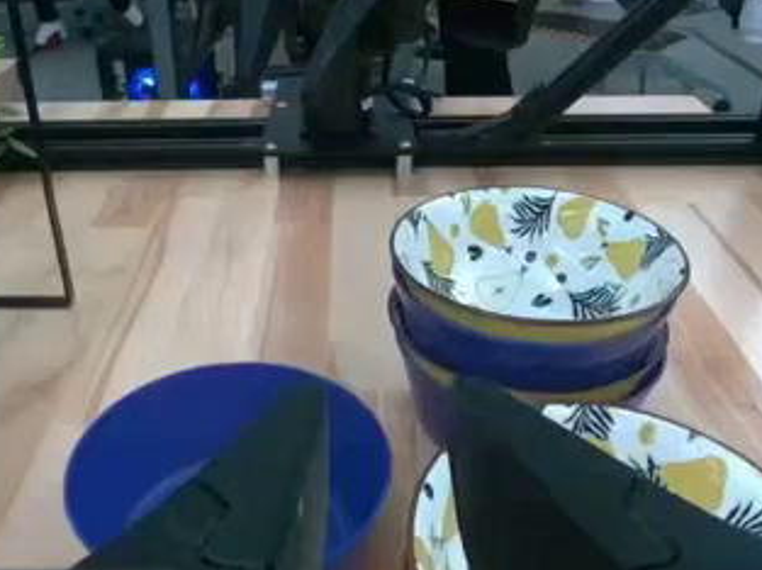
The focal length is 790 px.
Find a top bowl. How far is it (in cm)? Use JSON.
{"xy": [541, 264], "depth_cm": 38.1}
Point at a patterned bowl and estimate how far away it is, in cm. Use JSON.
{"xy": [709, 476], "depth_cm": 24.6}
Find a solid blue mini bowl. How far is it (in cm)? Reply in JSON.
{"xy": [157, 434], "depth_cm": 31.4}
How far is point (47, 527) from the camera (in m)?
0.325
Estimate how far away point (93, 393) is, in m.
0.403
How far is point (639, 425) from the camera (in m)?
0.257
